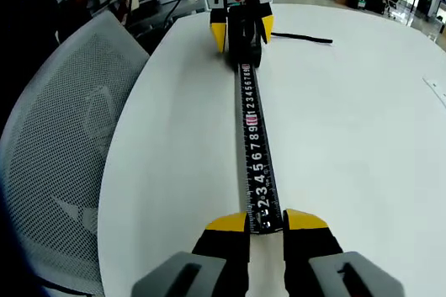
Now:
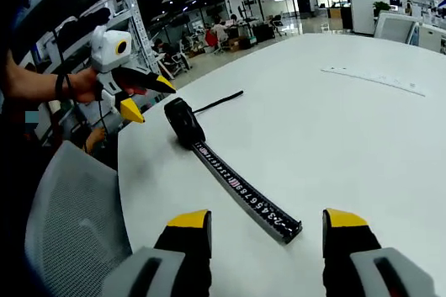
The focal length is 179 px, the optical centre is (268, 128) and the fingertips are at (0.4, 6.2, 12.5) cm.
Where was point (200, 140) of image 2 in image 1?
[252, 63]
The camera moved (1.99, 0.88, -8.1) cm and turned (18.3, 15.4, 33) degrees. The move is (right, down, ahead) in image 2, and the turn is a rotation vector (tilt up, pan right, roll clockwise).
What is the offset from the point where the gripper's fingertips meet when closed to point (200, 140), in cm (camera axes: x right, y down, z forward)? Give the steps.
Match in image 1: (252, 63)
Lens distortion: too large to triangulate
Depth by eye ≈ 30.6 cm
Right of the camera ≈ -12.3 cm
Down from the camera ≈ 2.2 cm
From the fingertips = (right, down, depth) - fingertips = (-12.3, 2.2, 30.6) - (0.4, 6.2, 12.5) = (-12.7, -4.0, 18.1) cm
Between the fingers? no
